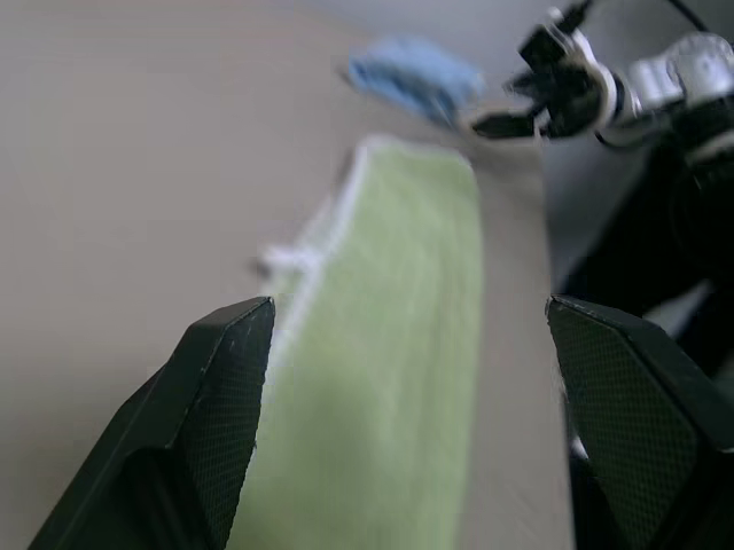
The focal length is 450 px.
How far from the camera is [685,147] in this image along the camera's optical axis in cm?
40.4

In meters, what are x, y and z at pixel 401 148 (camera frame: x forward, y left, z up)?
(0.441, -0.035, 0.126)

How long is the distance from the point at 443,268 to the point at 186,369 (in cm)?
26.3

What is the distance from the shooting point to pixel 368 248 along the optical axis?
0.30 m

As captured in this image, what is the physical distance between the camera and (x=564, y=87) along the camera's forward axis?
41.4cm

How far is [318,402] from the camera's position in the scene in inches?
7.82

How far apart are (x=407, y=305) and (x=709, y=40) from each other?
1.242 feet

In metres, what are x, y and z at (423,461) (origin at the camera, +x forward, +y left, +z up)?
(0.199, -0.025, -0.081)

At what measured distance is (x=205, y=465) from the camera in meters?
0.07

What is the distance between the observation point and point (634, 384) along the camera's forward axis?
0.07 meters

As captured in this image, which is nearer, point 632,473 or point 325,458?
point 632,473

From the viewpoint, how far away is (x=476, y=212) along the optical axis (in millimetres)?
402

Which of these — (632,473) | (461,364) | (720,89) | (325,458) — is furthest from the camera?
(720,89)

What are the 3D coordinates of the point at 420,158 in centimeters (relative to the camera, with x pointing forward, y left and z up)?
(43.9, -5.2, 11.6)

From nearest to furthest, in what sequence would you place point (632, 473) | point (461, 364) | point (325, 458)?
point (632, 473)
point (325, 458)
point (461, 364)

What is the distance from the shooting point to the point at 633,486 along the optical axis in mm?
69

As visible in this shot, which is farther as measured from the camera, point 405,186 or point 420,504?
point 405,186

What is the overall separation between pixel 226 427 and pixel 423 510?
0.456 ft

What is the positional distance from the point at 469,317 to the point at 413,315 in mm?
44

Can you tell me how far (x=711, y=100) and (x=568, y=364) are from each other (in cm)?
42.6

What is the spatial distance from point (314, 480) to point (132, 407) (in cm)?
12.6

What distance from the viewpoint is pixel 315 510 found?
0.17 meters

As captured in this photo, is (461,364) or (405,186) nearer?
(461,364)
